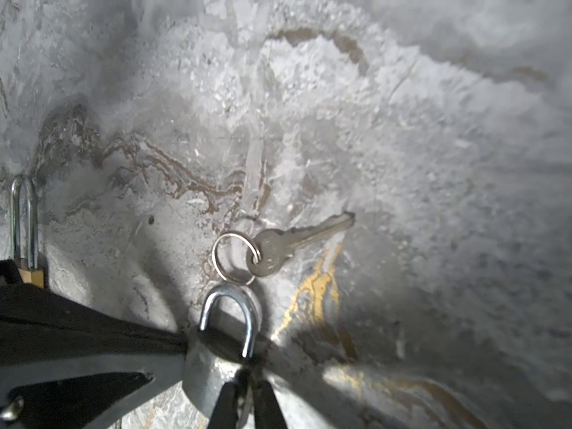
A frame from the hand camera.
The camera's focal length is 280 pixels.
the silver padlock located at (217, 362) fingertip range: 1.7 cm
fingertip-to-key located at (277, 244) distance: 5.1 cm
